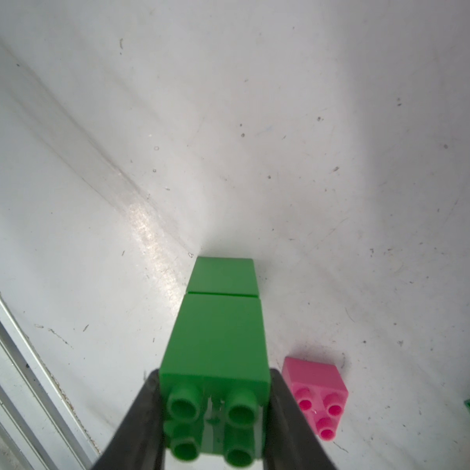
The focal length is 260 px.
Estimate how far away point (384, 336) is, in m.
0.152
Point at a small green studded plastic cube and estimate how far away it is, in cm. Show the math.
Position in the image: (215, 380)
Edges: (162, 360), (267, 363)
Span in pixels = √((267 − 162)² + (363 − 360)²) = 105 px
Actual span ≈ 3.1 cm
Depth = focal length × actual span / span in pixels = 260 × 3.1 / 105 = 7.7 cm
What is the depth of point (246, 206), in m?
0.137
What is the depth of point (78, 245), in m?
0.150
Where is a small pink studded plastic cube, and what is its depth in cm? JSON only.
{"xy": [314, 379], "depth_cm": 14.6}
